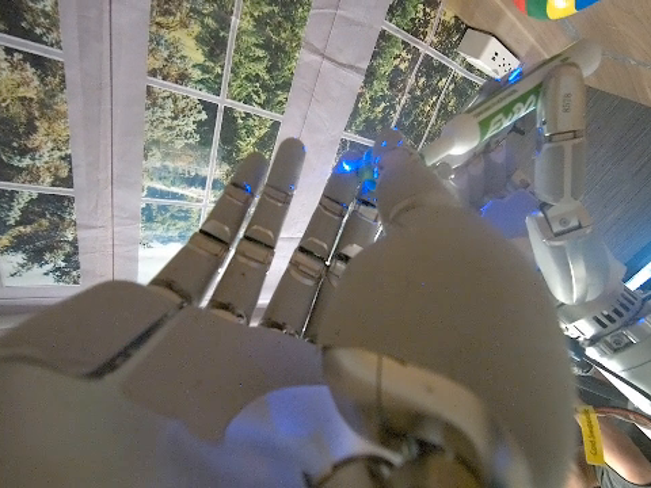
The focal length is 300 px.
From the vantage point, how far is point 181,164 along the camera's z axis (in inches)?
21.52

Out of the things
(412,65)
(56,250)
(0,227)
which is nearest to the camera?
(0,227)

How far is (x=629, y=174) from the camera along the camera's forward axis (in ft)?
4.54

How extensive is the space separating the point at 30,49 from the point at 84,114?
0.08 m

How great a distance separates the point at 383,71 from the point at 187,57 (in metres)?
0.37

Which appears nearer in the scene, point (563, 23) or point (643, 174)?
point (563, 23)

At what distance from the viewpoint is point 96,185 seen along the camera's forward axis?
50.2 cm

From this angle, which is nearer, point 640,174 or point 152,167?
point 152,167

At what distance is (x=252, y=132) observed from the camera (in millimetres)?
574

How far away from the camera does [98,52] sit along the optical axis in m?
0.41

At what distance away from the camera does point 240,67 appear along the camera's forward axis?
50.2 cm

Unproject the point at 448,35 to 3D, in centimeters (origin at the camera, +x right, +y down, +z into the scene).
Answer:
(25.4, -40.1, 66.0)

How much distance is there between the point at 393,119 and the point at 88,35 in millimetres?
566

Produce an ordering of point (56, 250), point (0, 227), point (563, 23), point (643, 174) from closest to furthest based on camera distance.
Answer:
point (563, 23) < point (0, 227) < point (56, 250) < point (643, 174)

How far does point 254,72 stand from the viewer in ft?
1.70

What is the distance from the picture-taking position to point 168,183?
55.5cm

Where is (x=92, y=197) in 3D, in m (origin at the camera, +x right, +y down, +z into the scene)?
(-0.403, -0.074, 0.511)

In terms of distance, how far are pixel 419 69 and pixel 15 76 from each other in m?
0.68

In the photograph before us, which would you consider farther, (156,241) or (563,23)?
(156,241)

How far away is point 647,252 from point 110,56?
6.205ft

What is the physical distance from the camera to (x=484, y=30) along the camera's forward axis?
2.107 feet

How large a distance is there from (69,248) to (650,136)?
2.05 meters

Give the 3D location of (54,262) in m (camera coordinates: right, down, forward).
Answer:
(-0.505, 0.032, 0.544)
